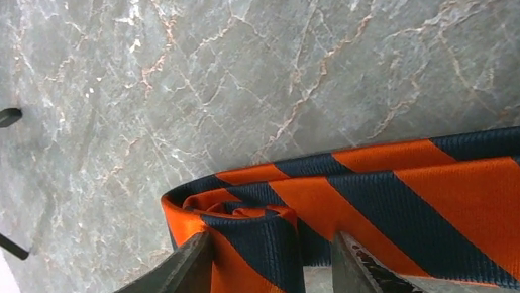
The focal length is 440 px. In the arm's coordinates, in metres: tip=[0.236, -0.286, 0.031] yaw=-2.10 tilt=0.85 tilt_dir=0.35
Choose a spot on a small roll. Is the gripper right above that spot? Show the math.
Small roll: at (251, 249)
Going straight down, the gripper lands at: (271, 243)
Error right in the image ≈ 0.000 m
Error up in the image ≈ 0.002 m
Image right, in the arm's axes = (cos(yaw), sin(yaw)) = (cos(-2.10), sin(-2.10)) = (-0.505, -0.863)
Image up, in the arm's axes = (-sin(yaw), cos(yaw)) = (0.863, -0.505)
Move = error right × image right + error up × image up = 0.000 × (-0.505, -0.863) + 0.002 × (0.863, -0.505) = (0.002, -0.001) m
Goal = tip + move = (0.236, -0.286) + (0.002, -0.001) = (0.238, -0.287) m
Distance to move = √(0.002² + (-0.001)²) = 0.002 m
Lined up (within 0.02 m)? 0.002 < 0.02, so yes
